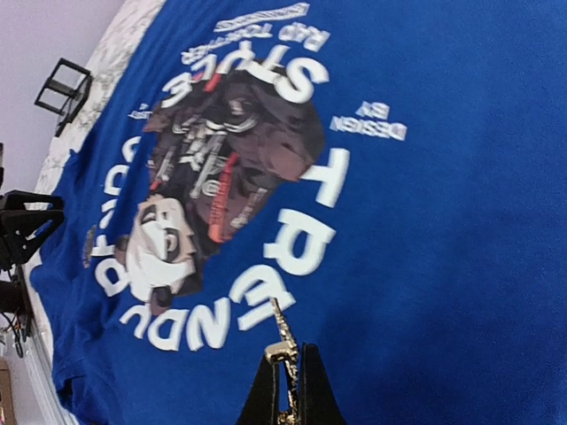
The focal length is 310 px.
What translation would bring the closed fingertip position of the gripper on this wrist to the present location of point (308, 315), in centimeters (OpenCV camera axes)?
(1.3, -0.7, 3.2)

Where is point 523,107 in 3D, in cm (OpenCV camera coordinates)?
(10.1, -4.2, 9.2)

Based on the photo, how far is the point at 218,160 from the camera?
18.2 cm

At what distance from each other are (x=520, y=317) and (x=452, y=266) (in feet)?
0.107

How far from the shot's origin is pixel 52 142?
514 millimetres

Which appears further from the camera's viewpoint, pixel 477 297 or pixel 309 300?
pixel 309 300

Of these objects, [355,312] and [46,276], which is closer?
[355,312]

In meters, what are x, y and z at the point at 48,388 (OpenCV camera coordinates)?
(-0.320, 0.249, 0.294)

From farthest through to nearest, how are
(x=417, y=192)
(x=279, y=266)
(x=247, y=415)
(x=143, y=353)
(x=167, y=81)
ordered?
(x=167, y=81)
(x=143, y=353)
(x=279, y=266)
(x=417, y=192)
(x=247, y=415)

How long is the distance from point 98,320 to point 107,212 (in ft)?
0.316

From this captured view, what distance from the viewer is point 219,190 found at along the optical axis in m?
0.175

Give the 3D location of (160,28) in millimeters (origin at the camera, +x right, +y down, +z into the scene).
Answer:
(-140, -220, 307)

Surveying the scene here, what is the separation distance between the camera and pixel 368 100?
0.135 m

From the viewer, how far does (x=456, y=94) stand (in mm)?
110

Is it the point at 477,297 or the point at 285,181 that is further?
the point at 285,181

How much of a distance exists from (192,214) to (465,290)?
15.0 centimetres

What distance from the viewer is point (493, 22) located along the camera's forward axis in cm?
10.4

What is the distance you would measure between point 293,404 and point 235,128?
0.507 ft

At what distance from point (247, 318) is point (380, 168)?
0.304ft

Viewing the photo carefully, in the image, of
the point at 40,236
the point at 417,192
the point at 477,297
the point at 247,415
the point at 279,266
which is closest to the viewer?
the point at 247,415

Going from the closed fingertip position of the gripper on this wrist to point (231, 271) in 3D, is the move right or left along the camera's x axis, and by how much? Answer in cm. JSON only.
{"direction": "left", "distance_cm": 2.4}

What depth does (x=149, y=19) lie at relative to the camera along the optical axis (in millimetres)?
363

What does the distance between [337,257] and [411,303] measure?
0.119 ft

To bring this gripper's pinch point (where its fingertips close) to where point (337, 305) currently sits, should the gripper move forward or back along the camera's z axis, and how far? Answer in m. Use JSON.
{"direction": "forward", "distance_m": 0.026}

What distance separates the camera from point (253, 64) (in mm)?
186

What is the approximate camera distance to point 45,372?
30.6cm

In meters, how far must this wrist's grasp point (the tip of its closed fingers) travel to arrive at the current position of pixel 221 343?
0.062
